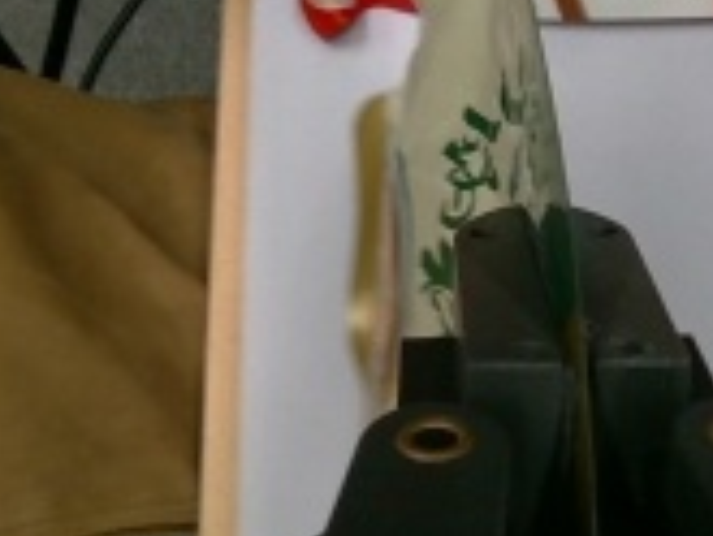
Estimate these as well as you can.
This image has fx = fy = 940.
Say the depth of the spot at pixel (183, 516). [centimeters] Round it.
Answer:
27 centimeters
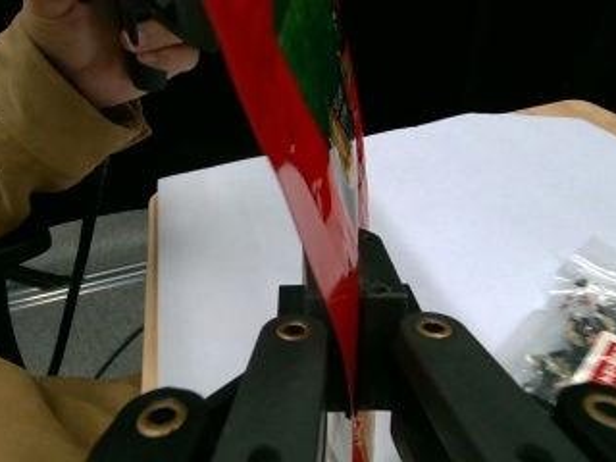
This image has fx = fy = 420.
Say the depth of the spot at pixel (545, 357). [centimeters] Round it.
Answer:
25 centimeters
